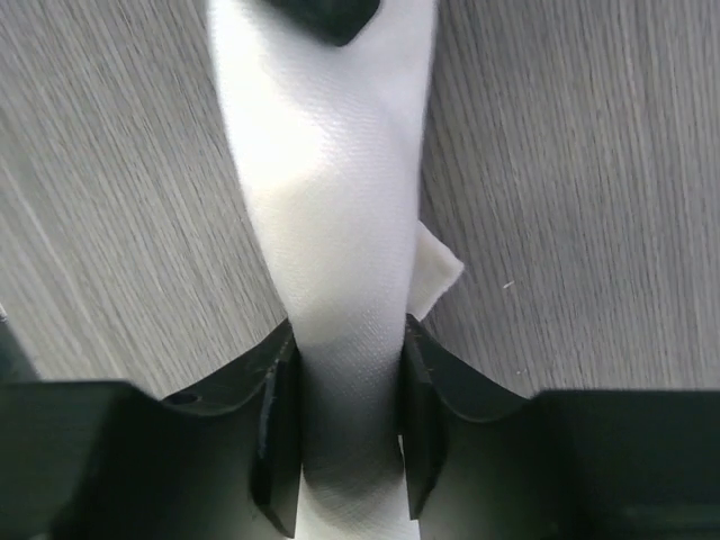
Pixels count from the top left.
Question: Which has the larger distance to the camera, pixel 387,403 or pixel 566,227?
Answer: pixel 566,227

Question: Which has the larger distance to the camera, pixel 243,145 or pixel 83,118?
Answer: pixel 83,118

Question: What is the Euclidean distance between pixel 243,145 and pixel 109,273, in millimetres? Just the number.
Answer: 82

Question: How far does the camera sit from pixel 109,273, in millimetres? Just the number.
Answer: 150

